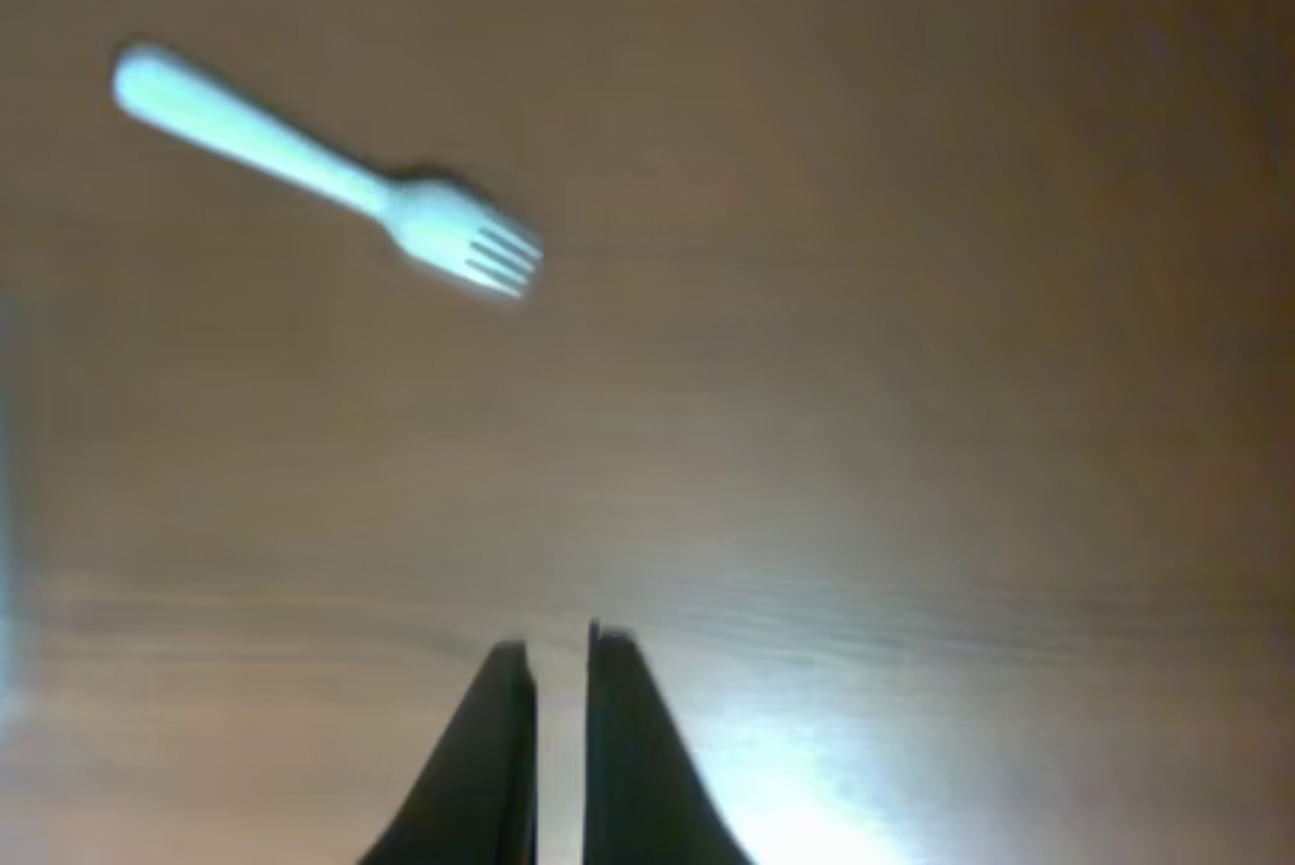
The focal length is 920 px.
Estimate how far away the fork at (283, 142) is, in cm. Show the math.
Real size ~ 16.5 cm
Endpoints: (116, 58), (536, 269)
Apparent size = sqrt((536 - 116)**2 + (269 - 58)**2) = 470 px
Depth = focal length * real size / apparent size = 920 * 16.5 / 470 = 32.3 cm
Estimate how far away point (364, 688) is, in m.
0.34
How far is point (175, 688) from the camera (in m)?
0.34
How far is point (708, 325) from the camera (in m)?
0.33
